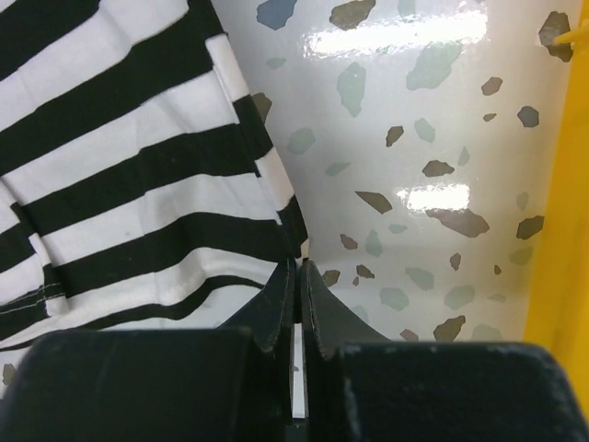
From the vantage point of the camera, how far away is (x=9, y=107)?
18.1 cm

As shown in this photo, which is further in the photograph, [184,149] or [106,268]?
[106,268]

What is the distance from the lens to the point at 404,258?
17.9 centimetres

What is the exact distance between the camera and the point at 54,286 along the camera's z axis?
0.680 ft

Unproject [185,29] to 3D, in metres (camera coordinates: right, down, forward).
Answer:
(-0.050, -0.085, 0.154)

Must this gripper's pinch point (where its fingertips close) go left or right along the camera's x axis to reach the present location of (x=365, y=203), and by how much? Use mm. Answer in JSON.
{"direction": "right", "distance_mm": 32}

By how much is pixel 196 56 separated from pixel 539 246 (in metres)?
0.178

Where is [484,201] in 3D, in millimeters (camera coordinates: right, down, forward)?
(84, -12, 165)

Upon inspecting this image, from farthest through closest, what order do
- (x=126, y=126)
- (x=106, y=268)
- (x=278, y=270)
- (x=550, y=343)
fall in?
(x=106, y=268) > (x=126, y=126) > (x=550, y=343) > (x=278, y=270)

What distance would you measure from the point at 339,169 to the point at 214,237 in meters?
0.072

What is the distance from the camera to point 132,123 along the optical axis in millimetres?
176

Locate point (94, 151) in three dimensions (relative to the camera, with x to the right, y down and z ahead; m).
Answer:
(-0.106, -0.038, 0.183)

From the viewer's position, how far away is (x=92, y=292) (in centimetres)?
21.0

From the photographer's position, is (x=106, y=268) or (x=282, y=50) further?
(x=106, y=268)

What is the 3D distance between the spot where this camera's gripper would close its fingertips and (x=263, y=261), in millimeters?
38

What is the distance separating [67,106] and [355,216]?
15.2 cm

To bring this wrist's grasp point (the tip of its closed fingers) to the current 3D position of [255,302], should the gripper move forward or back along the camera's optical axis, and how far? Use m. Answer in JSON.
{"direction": "back", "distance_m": 0.052}

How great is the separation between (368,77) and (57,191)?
0.172m

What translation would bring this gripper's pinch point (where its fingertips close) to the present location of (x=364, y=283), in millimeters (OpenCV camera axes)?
(34, 11, 37)

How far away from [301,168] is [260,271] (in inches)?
2.19

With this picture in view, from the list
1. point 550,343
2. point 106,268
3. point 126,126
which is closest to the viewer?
point 550,343

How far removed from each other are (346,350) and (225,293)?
0.175m

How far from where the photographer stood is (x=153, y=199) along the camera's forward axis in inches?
7.16

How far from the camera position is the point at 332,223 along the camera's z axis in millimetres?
180

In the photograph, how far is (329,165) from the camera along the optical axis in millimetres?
171

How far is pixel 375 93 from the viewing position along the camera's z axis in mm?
159
